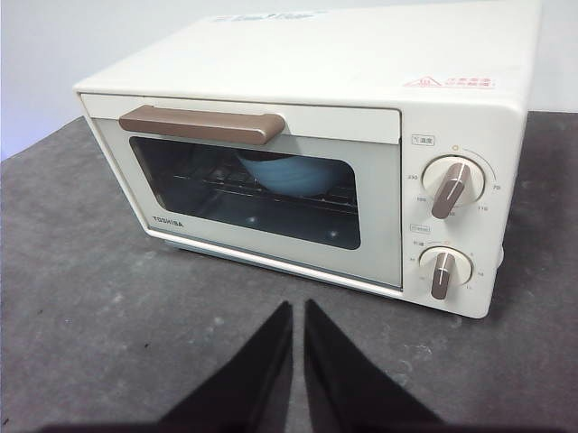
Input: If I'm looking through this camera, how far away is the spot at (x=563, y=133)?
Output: 54.6cm
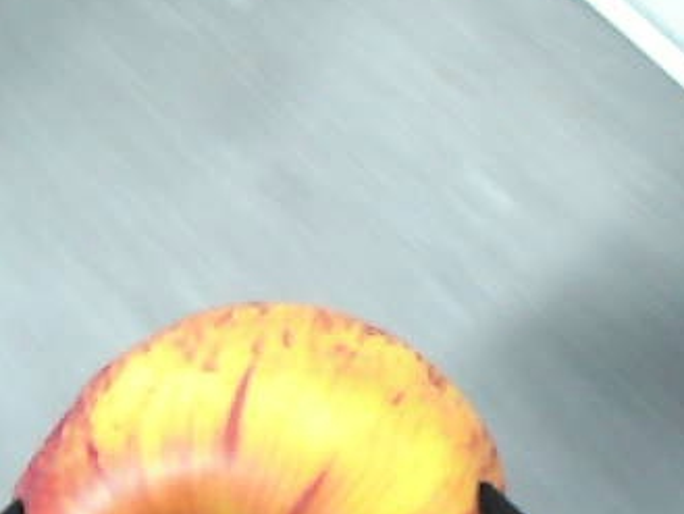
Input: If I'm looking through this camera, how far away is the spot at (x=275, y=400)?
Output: 9.4cm
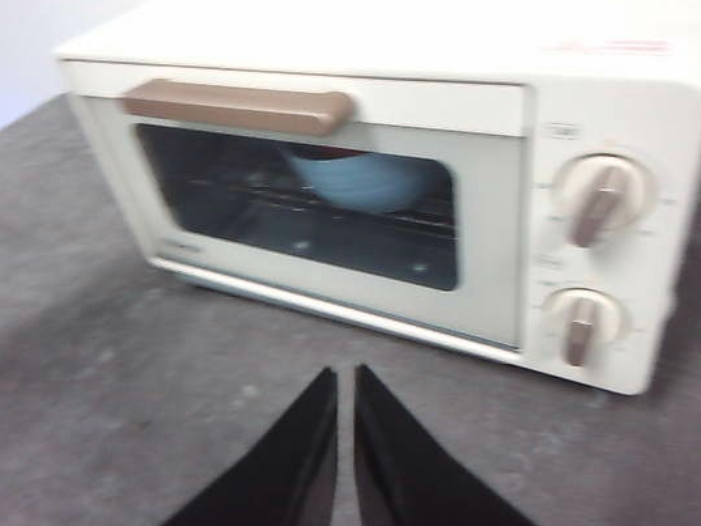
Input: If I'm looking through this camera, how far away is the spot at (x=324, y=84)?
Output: 27.7cm
